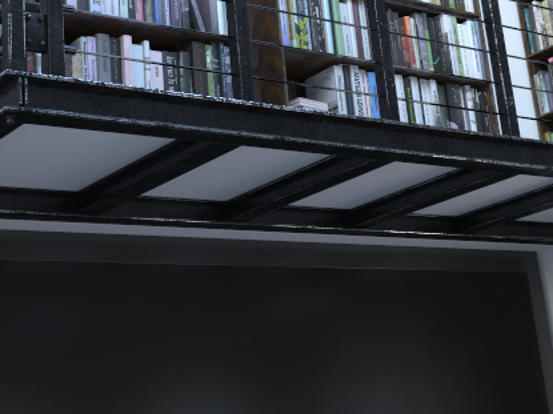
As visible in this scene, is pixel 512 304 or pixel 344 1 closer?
pixel 344 1

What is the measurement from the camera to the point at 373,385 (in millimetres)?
4418

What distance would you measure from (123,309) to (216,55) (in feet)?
2.84

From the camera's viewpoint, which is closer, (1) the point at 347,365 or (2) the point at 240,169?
(2) the point at 240,169

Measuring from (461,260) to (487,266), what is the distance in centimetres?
15

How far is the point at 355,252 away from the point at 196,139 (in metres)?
1.66

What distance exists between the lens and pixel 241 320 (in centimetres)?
414

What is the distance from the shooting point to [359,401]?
4361mm

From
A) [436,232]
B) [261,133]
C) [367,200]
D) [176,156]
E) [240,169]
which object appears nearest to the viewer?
[261,133]

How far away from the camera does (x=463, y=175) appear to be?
3870mm

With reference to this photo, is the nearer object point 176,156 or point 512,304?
point 176,156

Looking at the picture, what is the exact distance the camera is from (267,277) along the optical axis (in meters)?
4.25

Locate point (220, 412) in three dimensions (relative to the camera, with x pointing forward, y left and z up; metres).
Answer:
(4.01, 0.18, -0.66)

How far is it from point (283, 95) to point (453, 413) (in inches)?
58.6

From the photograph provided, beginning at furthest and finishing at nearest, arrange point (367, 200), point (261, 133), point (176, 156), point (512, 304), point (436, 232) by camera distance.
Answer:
1. point (512, 304)
2. point (436, 232)
3. point (367, 200)
4. point (176, 156)
5. point (261, 133)

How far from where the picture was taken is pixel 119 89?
9.17 ft

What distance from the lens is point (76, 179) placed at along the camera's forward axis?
3519 millimetres

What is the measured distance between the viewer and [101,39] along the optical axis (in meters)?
3.62

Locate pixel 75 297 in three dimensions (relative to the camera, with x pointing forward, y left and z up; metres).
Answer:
(3.80, 0.62, -0.28)

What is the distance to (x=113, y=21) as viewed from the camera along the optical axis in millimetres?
3643

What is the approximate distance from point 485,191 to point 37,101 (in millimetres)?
2008

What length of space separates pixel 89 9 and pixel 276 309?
50.4 inches

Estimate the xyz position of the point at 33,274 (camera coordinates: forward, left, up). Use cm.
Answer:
(373, 74, -20)
